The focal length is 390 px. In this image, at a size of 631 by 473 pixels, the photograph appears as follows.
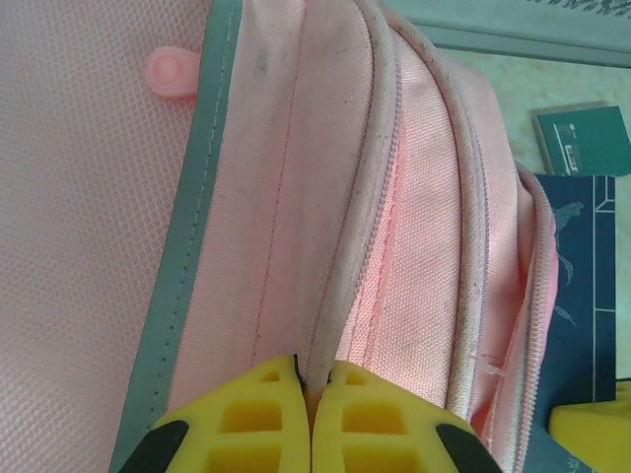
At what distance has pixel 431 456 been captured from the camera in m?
0.056

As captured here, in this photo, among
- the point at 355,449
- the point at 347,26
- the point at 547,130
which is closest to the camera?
the point at 355,449

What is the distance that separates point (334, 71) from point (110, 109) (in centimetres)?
6.6

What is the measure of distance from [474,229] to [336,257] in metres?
0.052

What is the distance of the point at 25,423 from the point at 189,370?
4.7cm

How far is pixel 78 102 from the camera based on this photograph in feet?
0.366

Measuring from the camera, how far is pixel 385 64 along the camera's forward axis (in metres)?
0.089

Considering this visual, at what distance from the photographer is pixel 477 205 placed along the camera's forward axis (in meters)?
0.112

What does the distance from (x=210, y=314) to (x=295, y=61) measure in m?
0.074

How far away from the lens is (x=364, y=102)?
0.088 m

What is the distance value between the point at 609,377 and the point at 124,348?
21.8cm

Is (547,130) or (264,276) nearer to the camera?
(264,276)

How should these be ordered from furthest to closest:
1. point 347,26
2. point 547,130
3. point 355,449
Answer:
point 547,130
point 347,26
point 355,449

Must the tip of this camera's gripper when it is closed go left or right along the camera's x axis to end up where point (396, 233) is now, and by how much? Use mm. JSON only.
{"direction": "right", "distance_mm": 24}

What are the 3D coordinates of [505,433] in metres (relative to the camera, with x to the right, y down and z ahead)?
(0.064, 0.063, 0.125)

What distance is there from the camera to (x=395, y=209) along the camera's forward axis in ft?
0.357

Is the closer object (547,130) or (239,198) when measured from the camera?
(239,198)

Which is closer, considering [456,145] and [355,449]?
[355,449]

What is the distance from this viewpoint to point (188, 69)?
109 mm

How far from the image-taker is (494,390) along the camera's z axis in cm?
13.1

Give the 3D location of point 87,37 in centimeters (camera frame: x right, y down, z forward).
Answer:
(-6.5, -5.9, 11.2)

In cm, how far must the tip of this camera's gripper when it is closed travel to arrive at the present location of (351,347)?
1.4

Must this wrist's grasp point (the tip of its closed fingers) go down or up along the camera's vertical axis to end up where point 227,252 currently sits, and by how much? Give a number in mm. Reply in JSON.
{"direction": "up", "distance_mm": 31}

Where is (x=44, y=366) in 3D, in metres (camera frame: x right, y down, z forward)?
(-0.074, 0.035, 0.107)

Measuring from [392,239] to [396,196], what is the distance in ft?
0.040

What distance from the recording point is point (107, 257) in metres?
0.112

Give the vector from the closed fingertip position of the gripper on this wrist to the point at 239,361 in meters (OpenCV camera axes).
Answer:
(-0.020, -0.002, 0.010)
